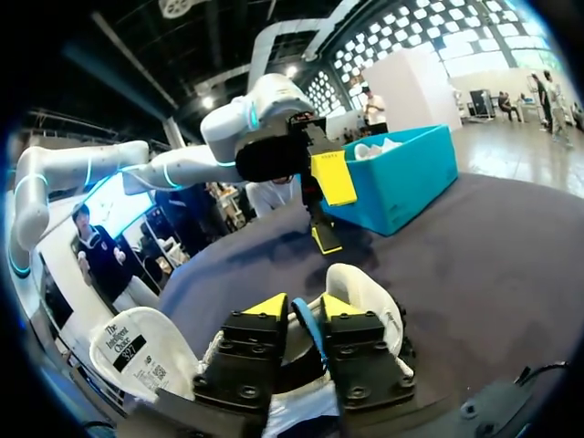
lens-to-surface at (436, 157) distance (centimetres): 31.8
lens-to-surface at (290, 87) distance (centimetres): 25.8
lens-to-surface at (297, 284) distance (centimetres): 31.2
